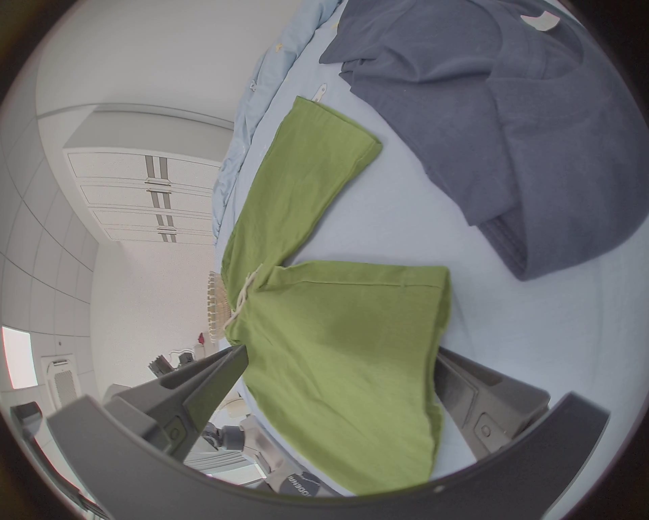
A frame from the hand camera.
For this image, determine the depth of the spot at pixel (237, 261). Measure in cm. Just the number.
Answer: 36.4
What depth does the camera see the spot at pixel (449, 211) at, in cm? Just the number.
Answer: 8.4
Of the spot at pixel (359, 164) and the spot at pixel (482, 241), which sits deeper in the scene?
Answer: spot at pixel (359, 164)
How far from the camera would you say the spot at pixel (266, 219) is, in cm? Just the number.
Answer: 28.6
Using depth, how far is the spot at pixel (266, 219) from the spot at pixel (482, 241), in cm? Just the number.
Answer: 28.6
